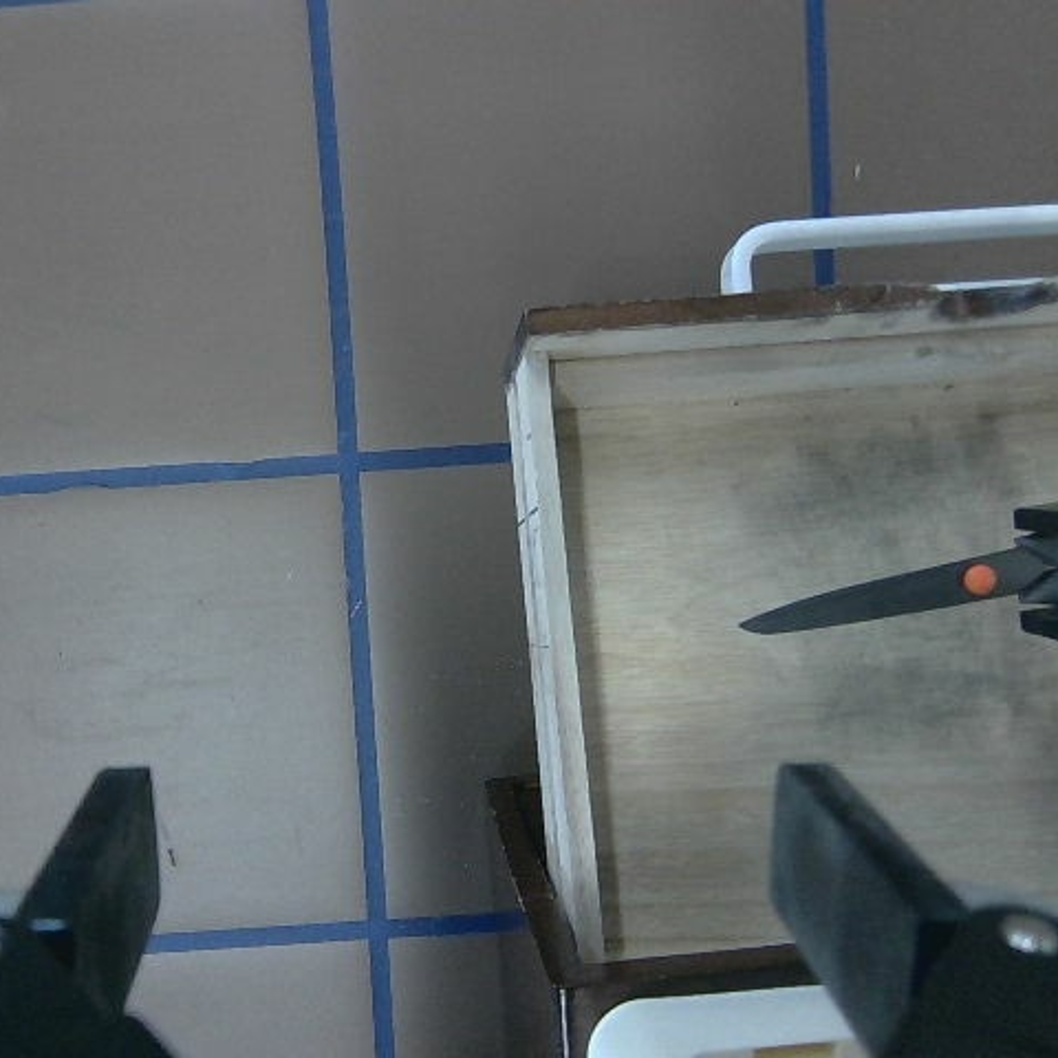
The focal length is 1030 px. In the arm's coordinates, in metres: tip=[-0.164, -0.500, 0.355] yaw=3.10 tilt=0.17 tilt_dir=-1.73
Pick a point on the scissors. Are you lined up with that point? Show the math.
Scissors: at (1030, 571)
Going straight down, the gripper lands at: (416, 575)
Offset right in the image ≈ 0.198 m
Offset up in the image ≈ 0.014 m
Image right, in the arm's axes = (cos(yaw), sin(yaw)) = (cos(3.10), sin(3.10)) = (-0.999, 0.042)
Image up, in the arm's axes = (-sin(yaw), cos(yaw)) = (-0.042, -0.999)
Move = offset right × image right + offset up × image up = 0.198 × (-0.999, 0.042) + 0.014 × (-0.042, -0.999) = (-0.198, -0.006) m
New position = tip + move = (-0.164, -0.500) + (-0.198, -0.006) = (-0.362, -0.506) m
Length of the move = √((-0.198)² + (-0.006)²) = 0.198 m
Lined up (within 0.02 m)? 0.198 ≥ 0.02, so no
